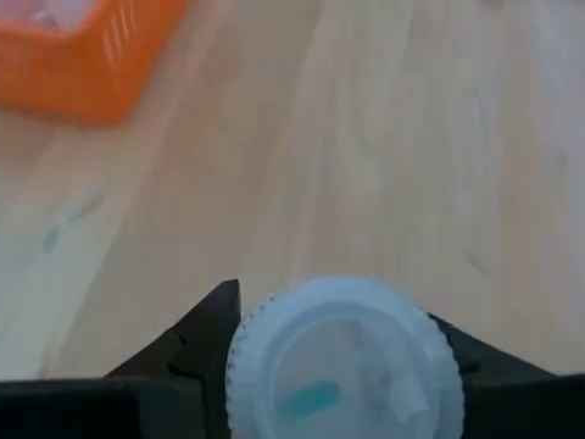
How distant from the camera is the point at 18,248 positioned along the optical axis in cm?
14.3

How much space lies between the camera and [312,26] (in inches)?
8.20

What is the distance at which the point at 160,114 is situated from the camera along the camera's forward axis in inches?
6.96

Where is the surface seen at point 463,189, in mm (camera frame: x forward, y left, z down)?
(167, -70, -12)

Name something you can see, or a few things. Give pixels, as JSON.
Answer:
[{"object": "white round vial", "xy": [341, 365]}]

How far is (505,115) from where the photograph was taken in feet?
0.614

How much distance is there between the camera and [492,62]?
0.663 ft

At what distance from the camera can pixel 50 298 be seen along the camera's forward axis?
5.34 inches

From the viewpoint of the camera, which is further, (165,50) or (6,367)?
(165,50)

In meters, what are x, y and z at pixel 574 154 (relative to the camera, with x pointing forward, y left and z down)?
(0.179, -0.121, -0.028)

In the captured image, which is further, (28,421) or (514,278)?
(514,278)

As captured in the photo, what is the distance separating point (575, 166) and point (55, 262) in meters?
0.215

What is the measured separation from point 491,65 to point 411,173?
80mm

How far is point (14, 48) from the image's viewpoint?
0.138 metres

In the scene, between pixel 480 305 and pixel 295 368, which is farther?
pixel 480 305

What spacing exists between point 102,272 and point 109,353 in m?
0.030

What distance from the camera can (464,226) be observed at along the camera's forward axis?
16.0 cm
